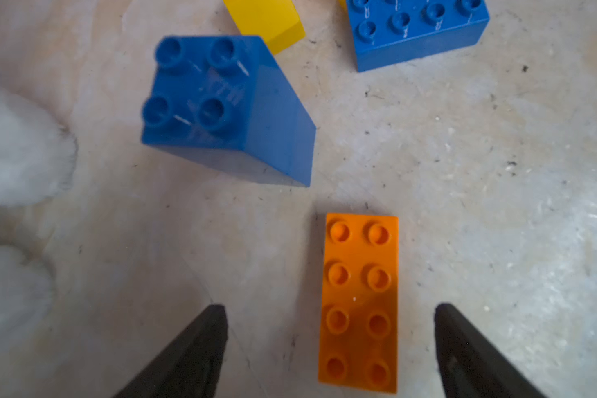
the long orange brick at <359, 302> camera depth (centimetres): 11.5
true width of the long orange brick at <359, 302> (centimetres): 3.1
